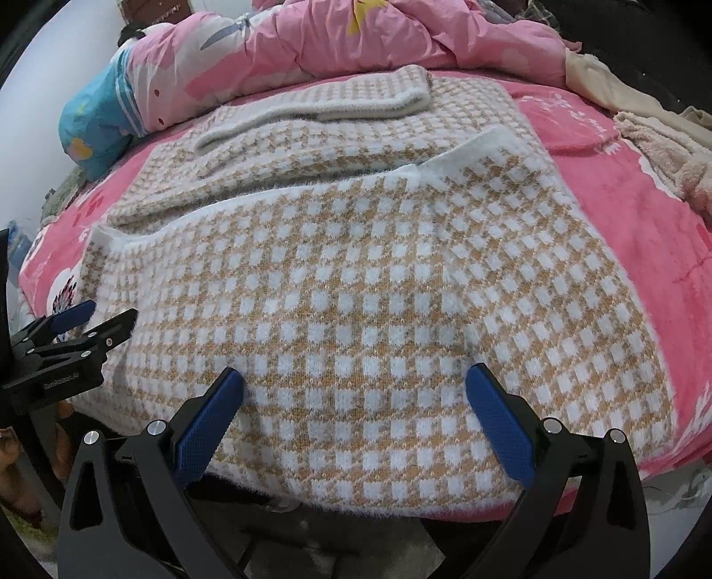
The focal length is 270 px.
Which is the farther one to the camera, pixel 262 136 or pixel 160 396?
pixel 262 136

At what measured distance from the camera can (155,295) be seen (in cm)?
13.7

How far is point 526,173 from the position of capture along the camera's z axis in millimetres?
123

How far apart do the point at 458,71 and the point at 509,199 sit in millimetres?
425

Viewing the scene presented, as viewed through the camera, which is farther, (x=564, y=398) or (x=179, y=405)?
(x=179, y=405)

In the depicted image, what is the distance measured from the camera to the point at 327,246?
13.0 centimetres

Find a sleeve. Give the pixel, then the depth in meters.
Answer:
[321,106], 0.196 meters

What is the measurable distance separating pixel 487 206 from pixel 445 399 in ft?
0.335

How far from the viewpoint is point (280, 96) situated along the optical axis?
9.11 inches

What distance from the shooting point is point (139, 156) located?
1.483ft

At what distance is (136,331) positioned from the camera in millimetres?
133

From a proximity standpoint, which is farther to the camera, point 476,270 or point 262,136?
point 262,136

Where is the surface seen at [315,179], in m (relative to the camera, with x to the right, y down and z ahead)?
(-0.021, -0.068, 0.150)

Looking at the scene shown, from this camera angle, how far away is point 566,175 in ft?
0.539

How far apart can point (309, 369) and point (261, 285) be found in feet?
0.150

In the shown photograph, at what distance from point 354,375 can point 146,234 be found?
0.223 meters

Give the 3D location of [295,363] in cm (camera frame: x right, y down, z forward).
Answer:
(-2.3, 2.8, 11.0)

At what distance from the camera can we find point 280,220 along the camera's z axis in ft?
0.447
